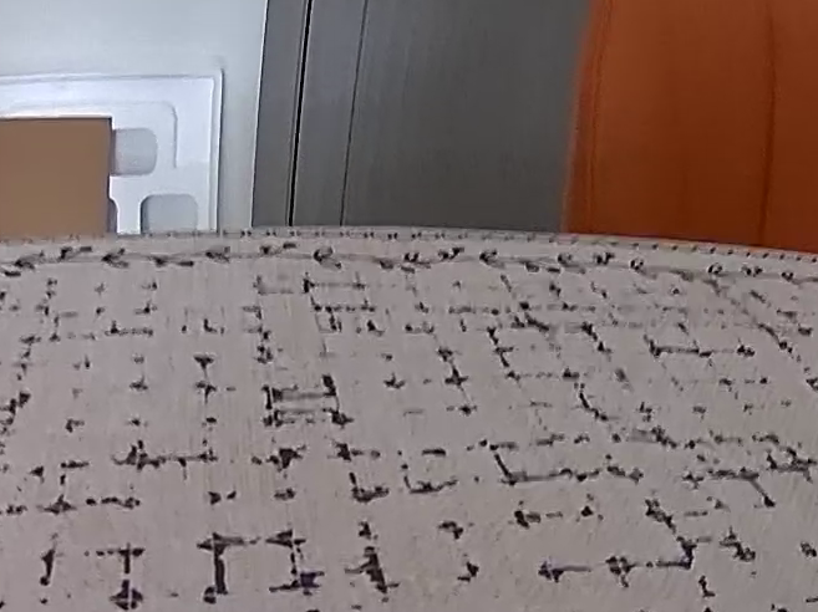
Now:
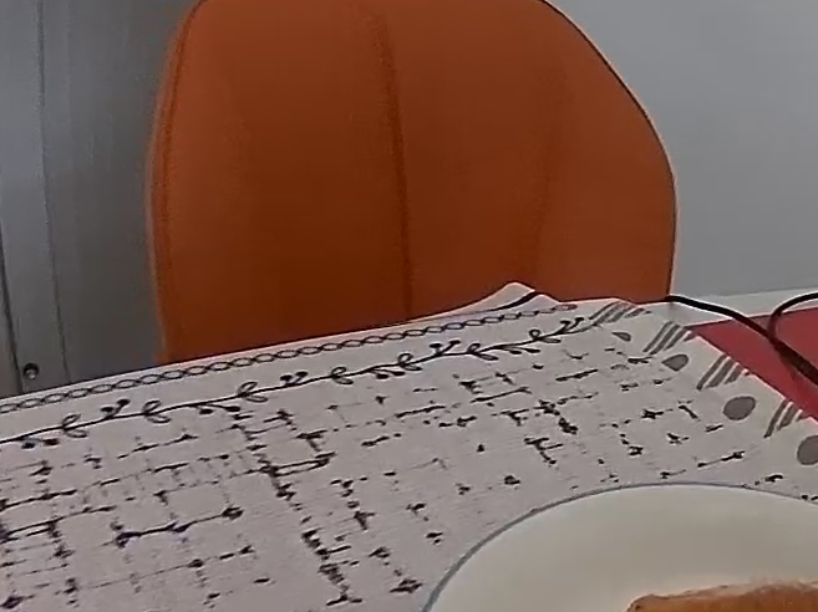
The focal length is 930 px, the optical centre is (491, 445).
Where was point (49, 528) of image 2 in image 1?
[583, 329]
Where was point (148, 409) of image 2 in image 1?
[636, 265]
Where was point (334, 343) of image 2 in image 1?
[773, 255]
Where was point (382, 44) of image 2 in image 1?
[769, 23]
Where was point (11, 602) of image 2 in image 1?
[567, 376]
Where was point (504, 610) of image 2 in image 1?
out of view
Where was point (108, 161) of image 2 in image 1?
[417, 96]
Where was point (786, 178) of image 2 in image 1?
out of view
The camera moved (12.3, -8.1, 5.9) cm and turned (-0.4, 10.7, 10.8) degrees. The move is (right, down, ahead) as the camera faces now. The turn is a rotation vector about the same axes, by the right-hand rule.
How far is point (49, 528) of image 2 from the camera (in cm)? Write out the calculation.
Same point in image 1: (583, 329)
Lens distortion: too large to triangulate
Depth ~ 31.9 cm
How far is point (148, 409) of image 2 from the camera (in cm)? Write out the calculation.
Same point in image 1: (636, 265)
Lens distortion: too large to triangulate
Depth ~ 39.8 cm
